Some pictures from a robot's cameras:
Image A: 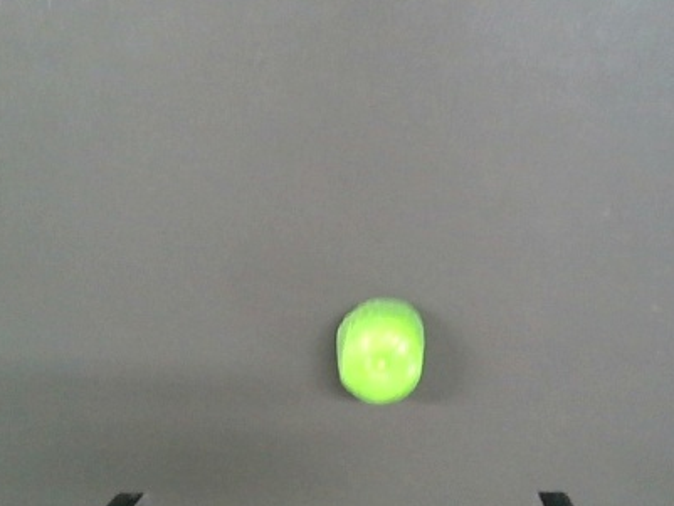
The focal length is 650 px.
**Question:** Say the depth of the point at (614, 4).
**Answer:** Estimated at 0.48 m.

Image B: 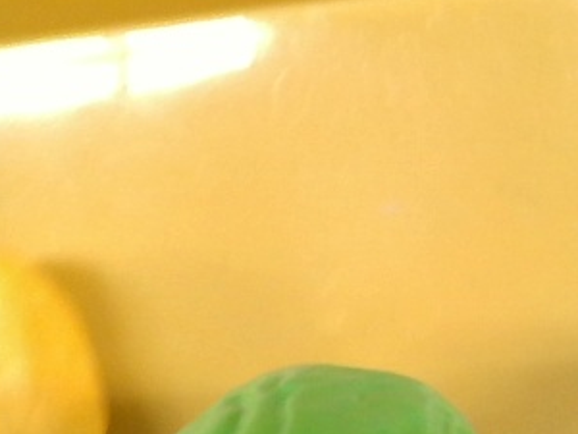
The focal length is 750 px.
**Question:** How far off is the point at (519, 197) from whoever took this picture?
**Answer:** Looks like 0.24 m.

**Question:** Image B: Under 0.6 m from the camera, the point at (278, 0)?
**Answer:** yes

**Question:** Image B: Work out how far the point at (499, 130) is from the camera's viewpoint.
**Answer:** Approximately 0.24 m.

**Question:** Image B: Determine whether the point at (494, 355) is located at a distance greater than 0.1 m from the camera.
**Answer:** yes

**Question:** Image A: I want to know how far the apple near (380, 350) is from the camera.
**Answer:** Close to 0.47 m.

